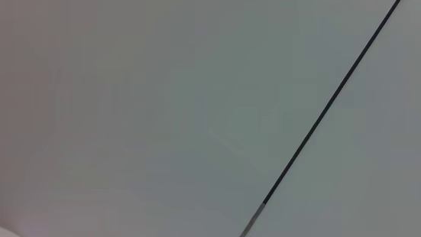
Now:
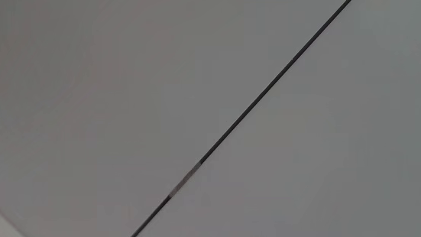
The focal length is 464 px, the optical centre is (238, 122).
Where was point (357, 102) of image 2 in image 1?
[413, 118]
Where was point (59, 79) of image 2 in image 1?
[118, 142]
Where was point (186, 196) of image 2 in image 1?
out of view
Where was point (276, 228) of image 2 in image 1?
out of view
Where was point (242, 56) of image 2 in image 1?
[288, 91]
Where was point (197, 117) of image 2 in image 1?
[253, 158]
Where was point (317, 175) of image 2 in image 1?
[384, 199]
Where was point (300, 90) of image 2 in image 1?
[352, 115]
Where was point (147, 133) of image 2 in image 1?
[208, 182]
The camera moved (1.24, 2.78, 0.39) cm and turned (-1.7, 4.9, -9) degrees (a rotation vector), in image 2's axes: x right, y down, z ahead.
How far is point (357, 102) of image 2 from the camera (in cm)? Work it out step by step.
In image 1: (413, 118)
Lens distortion: small
Without the rotation = (413, 118) rotated by (1.7, -4.9, 9) degrees = (369, 128)
Shift in y = 128 − 102 = 26 px
Pixels from centre = 128 − 122 = 6 px
Depth = (focal length × move down − pixels from centre × move ahead) / shift = (464 × 2.78 − 6 × 0.39) / 26 = (1289.92 − 2.34) / 26 = 1287.58 / 26 = 49.5 cm
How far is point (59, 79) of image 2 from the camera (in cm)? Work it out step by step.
In image 1: (118, 142)
Lens distortion: small
Without the rotation = (118, 142) rotated by (1.7, -4.9, 9) degrees = (74, 106)
Shift in y = 106 − 79 = 27 px
Pixels from centre = 106 − 122 = -16 px
Depth = (focal length × move down − pixels from centre × move ahead) / shift = (464 × 2.78 − (-16) × 0.39) / 27 = (1289.92 − (-6.24)) / 27 = 1296.16 / 27 = 48.0 cm
